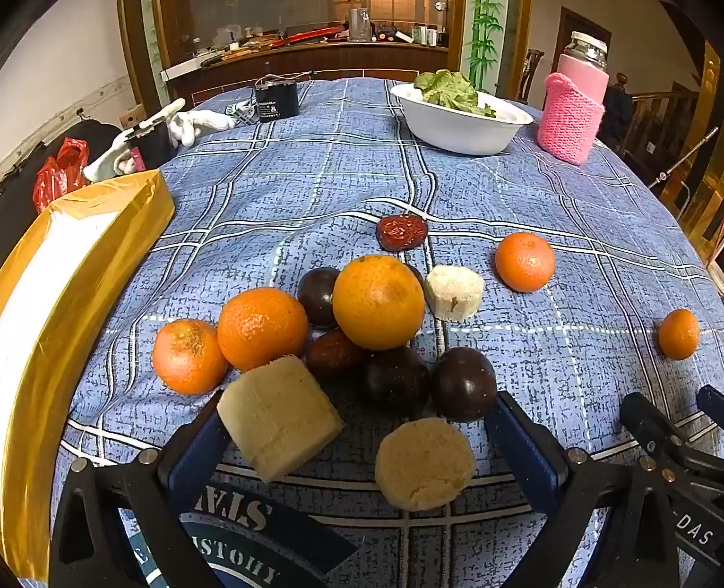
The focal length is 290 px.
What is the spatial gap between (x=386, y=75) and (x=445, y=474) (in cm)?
116.7

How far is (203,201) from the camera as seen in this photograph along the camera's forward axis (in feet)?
0.674

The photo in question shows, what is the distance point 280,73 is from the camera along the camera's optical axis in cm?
84.8

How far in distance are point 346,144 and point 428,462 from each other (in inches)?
10.65

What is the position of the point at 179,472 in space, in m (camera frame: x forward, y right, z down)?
(0.058, -0.052, 0.049)

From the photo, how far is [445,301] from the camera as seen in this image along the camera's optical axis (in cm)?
12.5

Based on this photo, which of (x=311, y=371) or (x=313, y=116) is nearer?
(x=311, y=371)

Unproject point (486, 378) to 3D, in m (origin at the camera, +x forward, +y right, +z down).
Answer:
(0.095, 0.045, 0.030)

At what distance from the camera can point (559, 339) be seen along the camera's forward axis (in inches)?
4.92

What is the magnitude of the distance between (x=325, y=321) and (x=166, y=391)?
0.082 m

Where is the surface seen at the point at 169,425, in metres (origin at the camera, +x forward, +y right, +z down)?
(0.096, -0.084, 0.056)

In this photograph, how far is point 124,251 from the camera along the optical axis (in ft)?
0.478

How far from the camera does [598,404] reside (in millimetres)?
100

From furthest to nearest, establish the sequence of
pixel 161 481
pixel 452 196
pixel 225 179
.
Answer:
pixel 225 179 > pixel 452 196 > pixel 161 481

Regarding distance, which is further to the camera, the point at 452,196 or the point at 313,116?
the point at 313,116

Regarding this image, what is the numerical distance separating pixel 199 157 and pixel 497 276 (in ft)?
1.019

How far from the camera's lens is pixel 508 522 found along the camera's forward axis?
2.95 inches

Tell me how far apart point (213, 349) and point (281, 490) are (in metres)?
0.061

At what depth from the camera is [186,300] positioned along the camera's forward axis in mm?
131

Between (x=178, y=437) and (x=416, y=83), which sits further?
(x=416, y=83)

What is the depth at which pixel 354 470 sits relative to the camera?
9.4 cm

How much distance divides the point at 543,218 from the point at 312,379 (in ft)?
0.678

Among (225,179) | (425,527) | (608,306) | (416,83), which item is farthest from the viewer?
(416,83)
